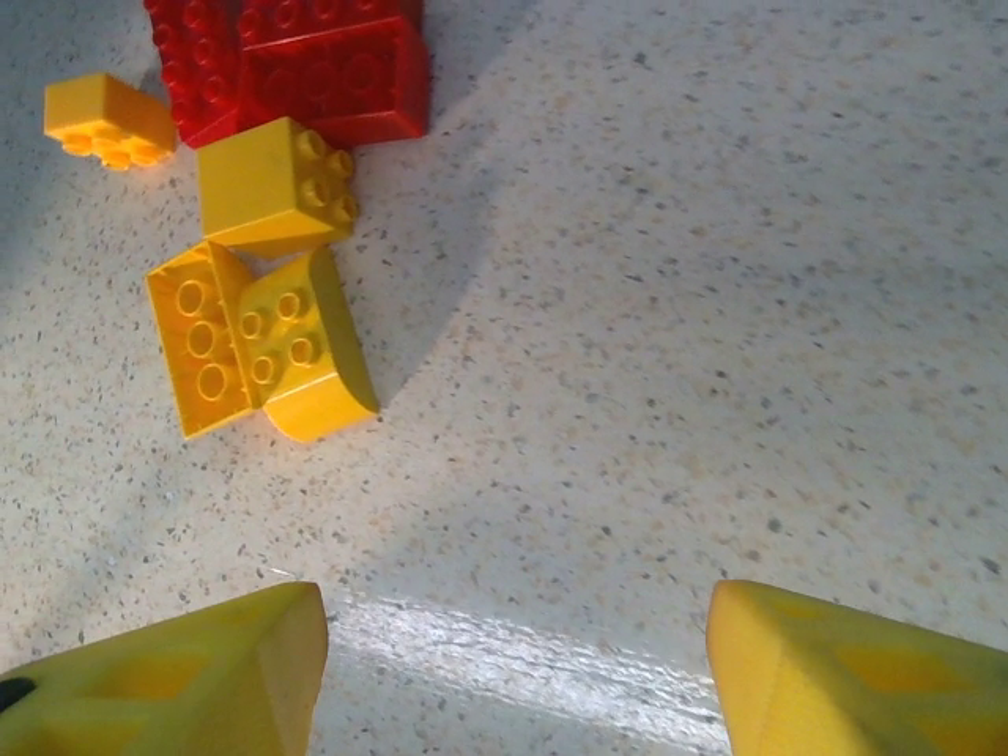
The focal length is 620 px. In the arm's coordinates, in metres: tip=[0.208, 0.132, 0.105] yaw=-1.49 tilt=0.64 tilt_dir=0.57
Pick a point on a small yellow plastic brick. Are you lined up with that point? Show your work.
Small yellow plastic brick: at (100, 117)
Where the gripper would land, going straight down: (621, 529)
Offset right in the image ≈ -0.180 m
Offset up in the image ≈ 0.145 m
Image right, in the arm's axes = (cos(yaw), sin(yaw)) = (cos(-1.49), sin(-1.49)) = (0.081, -0.997)
Image up, in the arm's axes = (-sin(yaw), cos(yaw)) = (0.997, 0.081)
Move = offset right × image right + offset up × image up = -0.180 × (0.081, -0.997) + 0.145 × (0.997, 0.081) = (0.130, 0.191) m
Target = tip + move = (0.208, 0.132) + (0.130, 0.191) = (0.338, 0.323) m
Distance to move = √(0.130² + 0.191²) = 0.231 m
Lined up (within 0.02 m)? 0.231 ≥ 0.02, so no
